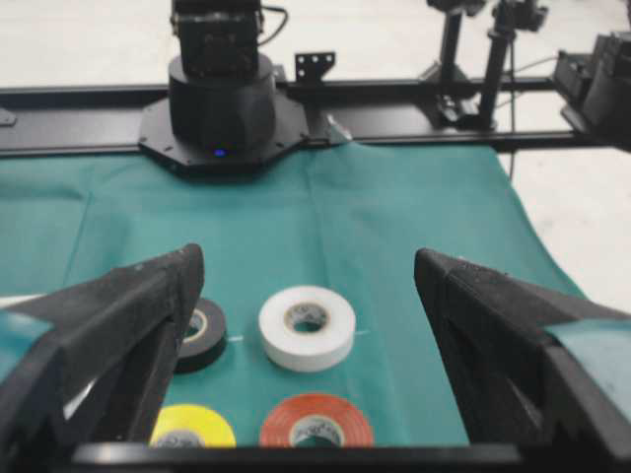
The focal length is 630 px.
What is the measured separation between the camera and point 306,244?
619 millimetres

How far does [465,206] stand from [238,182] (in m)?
0.255

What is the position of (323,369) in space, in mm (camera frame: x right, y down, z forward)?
(14, 107, 490)

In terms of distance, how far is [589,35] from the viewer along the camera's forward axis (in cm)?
299.6

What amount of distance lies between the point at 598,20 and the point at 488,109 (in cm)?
282.2

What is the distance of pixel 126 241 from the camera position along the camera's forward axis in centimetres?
62.1

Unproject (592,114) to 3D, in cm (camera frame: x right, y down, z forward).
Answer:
(37.8, -15.5, 82.5)

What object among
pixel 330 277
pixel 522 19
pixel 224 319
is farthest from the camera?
pixel 522 19

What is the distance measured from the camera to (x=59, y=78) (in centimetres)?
258.4

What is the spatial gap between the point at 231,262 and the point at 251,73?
24.9cm

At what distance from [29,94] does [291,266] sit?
0.511 metres

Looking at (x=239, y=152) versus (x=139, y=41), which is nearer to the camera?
(x=239, y=152)

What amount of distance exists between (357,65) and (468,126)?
80.16 inches

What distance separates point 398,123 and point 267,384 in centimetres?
47.8

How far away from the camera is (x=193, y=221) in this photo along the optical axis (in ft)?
2.132

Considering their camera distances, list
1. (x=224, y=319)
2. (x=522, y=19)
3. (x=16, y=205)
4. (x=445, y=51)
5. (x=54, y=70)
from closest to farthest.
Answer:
(x=224, y=319) < (x=16, y=205) < (x=522, y=19) < (x=445, y=51) < (x=54, y=70)

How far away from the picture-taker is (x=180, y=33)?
2.259 feet

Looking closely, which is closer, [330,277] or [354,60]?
[330,277]

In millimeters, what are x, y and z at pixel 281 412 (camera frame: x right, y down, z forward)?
(-17, 125, 435)

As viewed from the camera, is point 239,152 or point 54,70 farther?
point 54,70

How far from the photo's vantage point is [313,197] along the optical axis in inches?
27.18

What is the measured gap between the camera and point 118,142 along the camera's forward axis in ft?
2.513

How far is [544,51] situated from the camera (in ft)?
9.159
